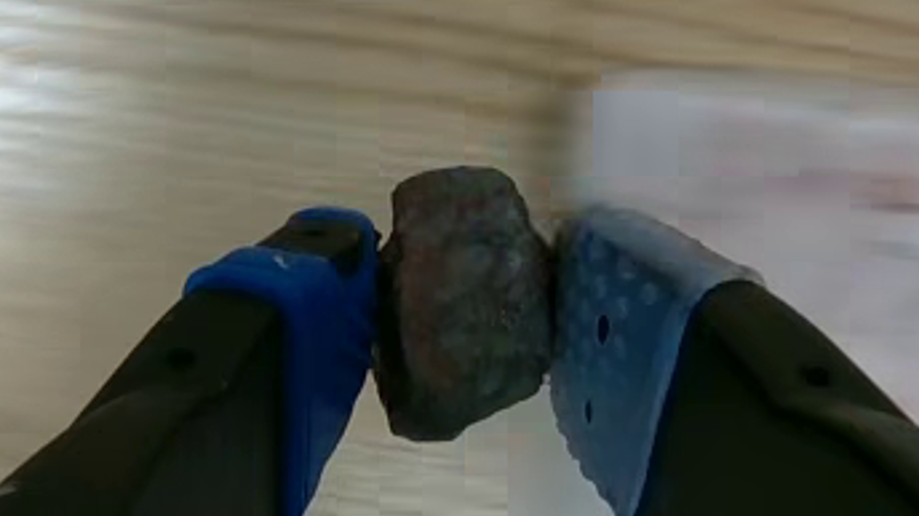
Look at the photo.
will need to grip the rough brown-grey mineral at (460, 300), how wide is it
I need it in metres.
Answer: 0.021 m
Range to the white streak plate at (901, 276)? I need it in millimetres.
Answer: 107 mm
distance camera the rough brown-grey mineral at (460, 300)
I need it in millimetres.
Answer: 126 mm
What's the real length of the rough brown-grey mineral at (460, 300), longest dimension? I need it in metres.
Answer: 0.033 m
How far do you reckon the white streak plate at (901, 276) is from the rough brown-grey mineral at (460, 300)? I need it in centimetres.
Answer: 4.7 cm
